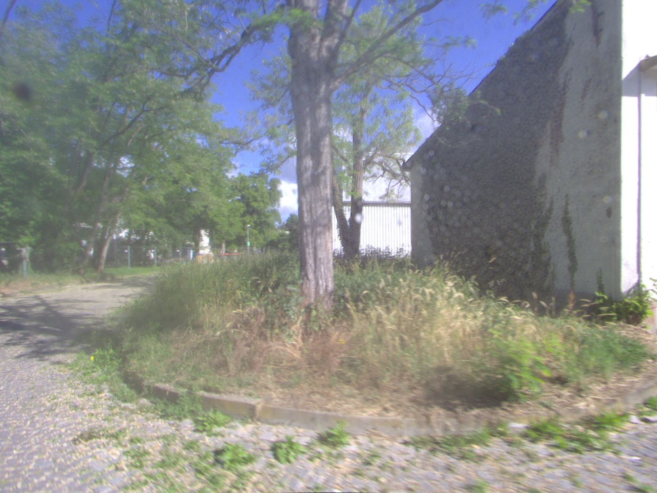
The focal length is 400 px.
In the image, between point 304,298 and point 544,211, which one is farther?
point 544,211

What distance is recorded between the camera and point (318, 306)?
17.4ft

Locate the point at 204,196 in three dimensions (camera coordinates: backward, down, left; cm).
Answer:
(-3848, -454, 1180)

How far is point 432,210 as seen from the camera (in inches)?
521

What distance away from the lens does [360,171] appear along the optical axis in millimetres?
14743

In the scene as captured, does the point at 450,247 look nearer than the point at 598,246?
No

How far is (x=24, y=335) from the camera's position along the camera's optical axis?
785 centimetres

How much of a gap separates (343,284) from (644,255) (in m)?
4.54

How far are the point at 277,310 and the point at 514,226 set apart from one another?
598 centimetres

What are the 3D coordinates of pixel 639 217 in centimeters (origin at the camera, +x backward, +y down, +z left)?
(-607, -41, -468)

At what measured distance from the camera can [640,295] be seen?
19.8 feet

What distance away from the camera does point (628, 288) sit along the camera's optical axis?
6.05 m

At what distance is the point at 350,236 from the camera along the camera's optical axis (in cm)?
1431

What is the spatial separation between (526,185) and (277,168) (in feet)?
23.5

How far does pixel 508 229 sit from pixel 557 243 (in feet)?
4.70

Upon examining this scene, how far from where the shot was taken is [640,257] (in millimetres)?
6056

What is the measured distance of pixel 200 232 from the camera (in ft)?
178

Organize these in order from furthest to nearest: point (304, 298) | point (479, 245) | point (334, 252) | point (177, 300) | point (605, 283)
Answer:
1. point (479, 245)
2. point (177, 300)
3. point (605, 283)
4. point (334, 252)
5. point (304, 298)

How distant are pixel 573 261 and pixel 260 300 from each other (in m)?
5.42

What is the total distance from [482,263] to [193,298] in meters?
6.89

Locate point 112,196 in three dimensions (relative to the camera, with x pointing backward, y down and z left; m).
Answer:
(-24.05, -2.87, 12.85)

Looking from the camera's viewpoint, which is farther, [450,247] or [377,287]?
[450,247]

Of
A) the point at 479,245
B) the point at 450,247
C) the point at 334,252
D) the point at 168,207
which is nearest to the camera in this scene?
the point at 334,252
